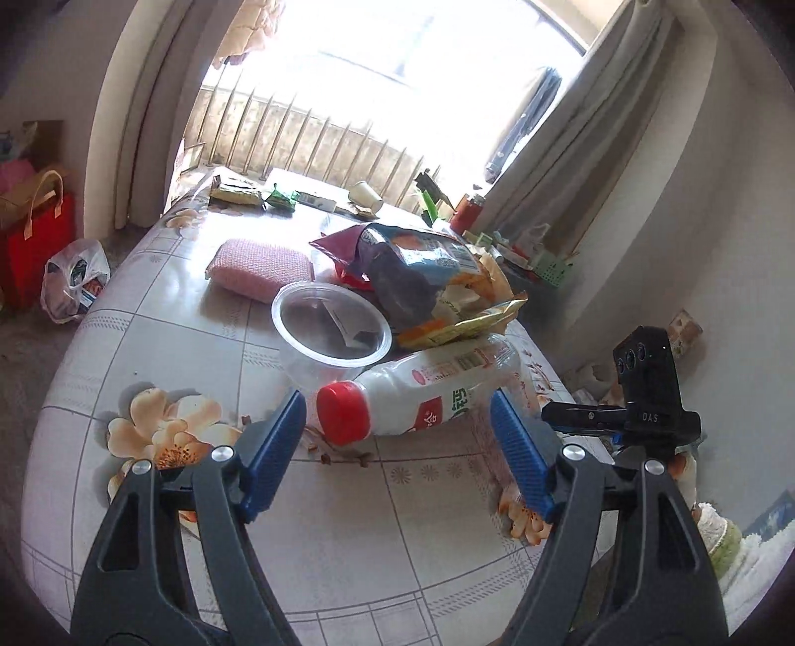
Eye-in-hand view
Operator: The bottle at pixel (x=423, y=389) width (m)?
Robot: 0.053m
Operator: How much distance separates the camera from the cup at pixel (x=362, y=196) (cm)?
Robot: 77.7cm
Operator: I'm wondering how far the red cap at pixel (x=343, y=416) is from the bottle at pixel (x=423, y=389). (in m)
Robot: 0.056m
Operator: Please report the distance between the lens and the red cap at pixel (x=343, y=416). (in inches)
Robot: 6.6in
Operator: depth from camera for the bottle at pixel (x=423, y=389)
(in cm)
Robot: 19.6cm
